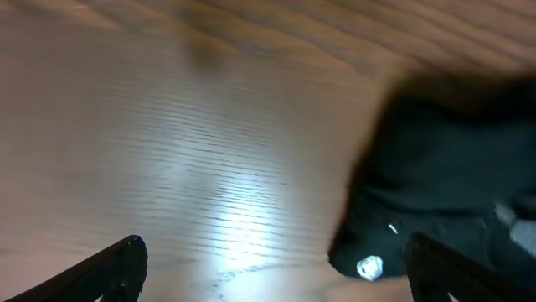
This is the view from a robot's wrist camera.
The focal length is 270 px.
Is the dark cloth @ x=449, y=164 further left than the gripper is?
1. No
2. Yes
1
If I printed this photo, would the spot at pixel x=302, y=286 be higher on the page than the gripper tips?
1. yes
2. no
2
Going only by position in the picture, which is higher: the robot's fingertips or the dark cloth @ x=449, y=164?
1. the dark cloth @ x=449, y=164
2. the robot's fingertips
1
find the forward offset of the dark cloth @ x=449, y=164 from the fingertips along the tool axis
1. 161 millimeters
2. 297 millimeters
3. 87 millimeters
3
